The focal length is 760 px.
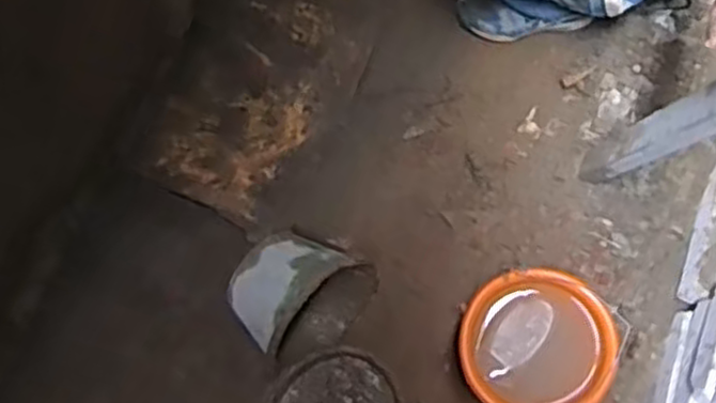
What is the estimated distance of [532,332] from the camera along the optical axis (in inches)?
51.35

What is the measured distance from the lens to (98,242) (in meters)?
1.536

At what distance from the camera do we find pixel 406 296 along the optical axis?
1490mm

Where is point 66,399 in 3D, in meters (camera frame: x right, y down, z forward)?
(-0.535, 0.364, 1.492)

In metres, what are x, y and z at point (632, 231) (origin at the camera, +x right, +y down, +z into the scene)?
(0.545, 0.058, 1.477)

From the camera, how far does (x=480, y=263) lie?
4.913ft

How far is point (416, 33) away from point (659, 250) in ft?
2.194

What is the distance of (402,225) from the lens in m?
1.521

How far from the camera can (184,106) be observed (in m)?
1.545

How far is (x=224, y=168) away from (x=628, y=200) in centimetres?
80.8

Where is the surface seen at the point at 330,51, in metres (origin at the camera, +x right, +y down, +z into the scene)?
(-0.053, -0.317, 1.603)

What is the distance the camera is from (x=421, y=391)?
4.739 ft

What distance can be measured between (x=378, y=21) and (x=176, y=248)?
2.057 feet

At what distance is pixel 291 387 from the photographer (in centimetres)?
133.5

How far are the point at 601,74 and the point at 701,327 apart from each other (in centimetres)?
54.6

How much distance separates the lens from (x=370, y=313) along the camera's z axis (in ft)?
4.873

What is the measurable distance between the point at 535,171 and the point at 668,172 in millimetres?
259

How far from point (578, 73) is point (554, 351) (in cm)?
59.0
